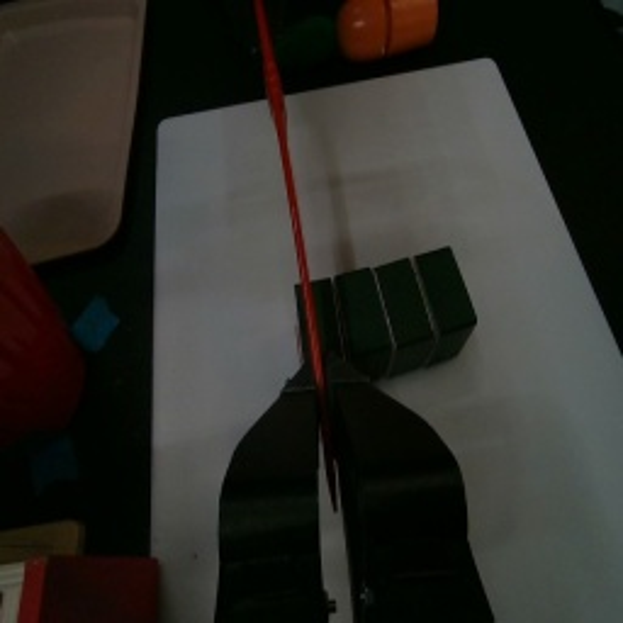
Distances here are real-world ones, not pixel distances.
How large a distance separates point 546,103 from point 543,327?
13.8cm

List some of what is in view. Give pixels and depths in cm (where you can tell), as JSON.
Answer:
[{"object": "board", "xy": [232, 268], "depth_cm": 22.6}, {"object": "sushi", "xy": [390, 312]}]

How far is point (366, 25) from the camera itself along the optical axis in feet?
0.848

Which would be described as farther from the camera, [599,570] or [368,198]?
[368,198]

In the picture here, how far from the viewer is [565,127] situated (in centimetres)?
25.4

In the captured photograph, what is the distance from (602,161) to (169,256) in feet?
0.925

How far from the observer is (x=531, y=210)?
9.03 inches

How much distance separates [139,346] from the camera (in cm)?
21.4

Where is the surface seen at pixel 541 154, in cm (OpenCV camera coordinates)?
(15.1, -7.9, 24.6)

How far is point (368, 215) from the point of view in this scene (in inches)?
9.22

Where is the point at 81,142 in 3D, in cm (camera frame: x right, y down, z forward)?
(-17.1, -9.4, 27.4)

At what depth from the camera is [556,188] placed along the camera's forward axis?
0.235m

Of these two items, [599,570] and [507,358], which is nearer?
[599,570]

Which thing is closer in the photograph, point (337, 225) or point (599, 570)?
point (599, 570)

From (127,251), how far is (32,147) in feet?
0.380

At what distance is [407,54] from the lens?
289 mm

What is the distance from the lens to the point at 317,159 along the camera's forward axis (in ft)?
0.830

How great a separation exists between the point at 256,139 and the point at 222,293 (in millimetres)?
92
